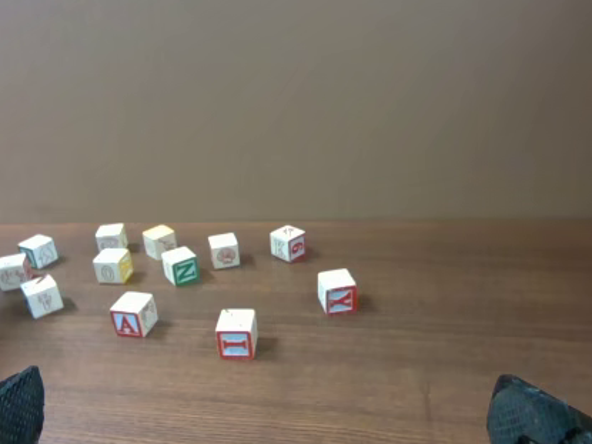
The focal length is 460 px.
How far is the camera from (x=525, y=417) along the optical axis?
0.08 m

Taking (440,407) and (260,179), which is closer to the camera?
(440,407)

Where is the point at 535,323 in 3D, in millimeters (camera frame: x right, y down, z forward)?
(206, 87, 409)

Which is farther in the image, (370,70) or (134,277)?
(370,70)

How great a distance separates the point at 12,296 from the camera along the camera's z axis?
486mm

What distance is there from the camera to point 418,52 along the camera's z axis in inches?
20.88

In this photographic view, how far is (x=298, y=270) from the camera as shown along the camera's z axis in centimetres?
51.0

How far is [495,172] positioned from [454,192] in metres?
0.05

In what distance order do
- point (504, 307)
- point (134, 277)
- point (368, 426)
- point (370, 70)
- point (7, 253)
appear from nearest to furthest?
1. point (368, 426)
2. point (504, 307)
3. point (134, 277)
4. point (370, 70)
5. point (7, 253)

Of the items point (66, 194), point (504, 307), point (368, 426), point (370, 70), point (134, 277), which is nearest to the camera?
point (368, 426)

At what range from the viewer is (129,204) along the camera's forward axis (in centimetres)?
64.8

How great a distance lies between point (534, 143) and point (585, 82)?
80mm

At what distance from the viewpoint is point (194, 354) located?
0.39m

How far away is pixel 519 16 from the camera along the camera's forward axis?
507mm

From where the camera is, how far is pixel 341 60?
21.29 inches

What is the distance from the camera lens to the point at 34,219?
0.67 metres

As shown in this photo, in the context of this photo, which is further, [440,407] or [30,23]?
[30,23]

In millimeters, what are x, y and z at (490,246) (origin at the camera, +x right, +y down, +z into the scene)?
(219, 28, 538)

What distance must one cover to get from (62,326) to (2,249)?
0.25 meters

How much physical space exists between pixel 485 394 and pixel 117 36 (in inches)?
21.23

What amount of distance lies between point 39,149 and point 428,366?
570 mm

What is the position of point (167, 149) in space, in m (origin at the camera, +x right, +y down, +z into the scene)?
(-0.171, -0.097, 0.607)

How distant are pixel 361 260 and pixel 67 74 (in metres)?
0.44
